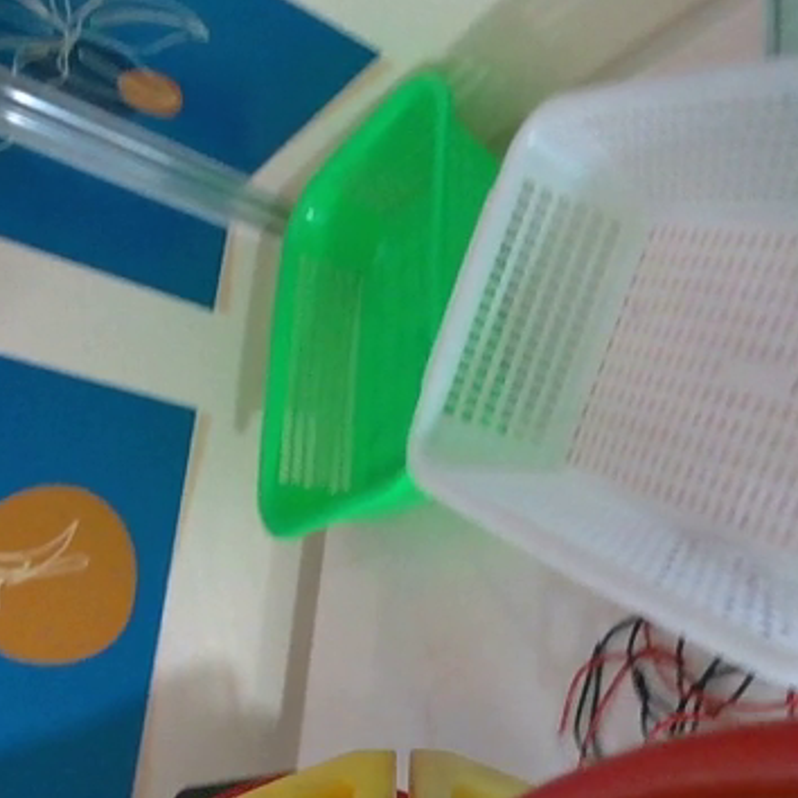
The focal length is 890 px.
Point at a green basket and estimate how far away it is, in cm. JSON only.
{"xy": [384, 219], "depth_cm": 88.6}
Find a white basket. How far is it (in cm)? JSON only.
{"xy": [760, 291], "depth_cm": 51.2}
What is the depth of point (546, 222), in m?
0.592
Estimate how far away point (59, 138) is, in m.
0.840
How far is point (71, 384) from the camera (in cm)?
83.2
